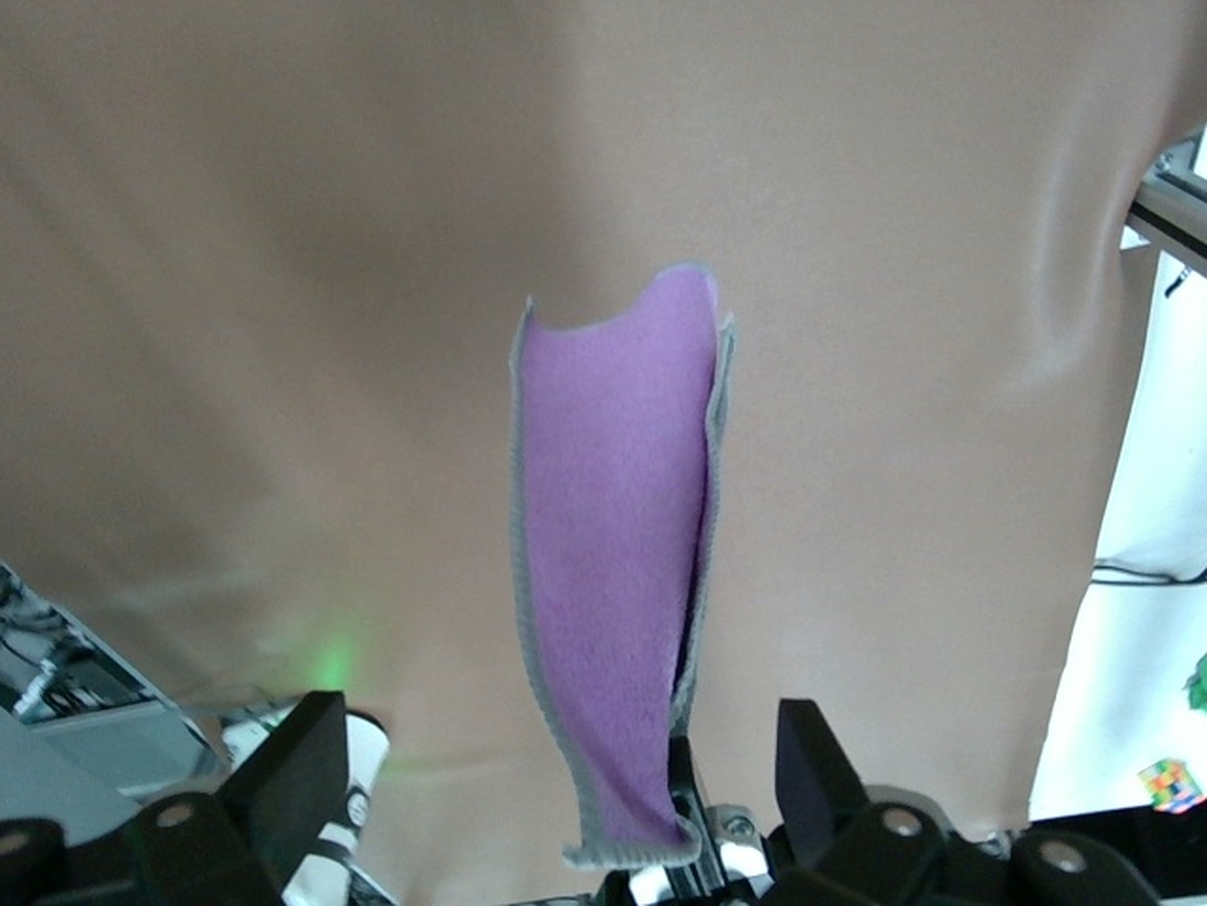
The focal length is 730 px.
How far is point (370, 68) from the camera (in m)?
0.502
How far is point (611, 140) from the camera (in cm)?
54.0
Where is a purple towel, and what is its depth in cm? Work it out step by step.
Pixel: (613, 623)
Endpoints: (622, 314), (622, 867)
Size in pixels = 867 - 314 = 553 px
Physical size ≈ 16.9 cm
Distance from the camera = focal length × physical size / size in pixels = 730 × 16.9 / 553 = 22.3 cm
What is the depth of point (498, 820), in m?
1.184
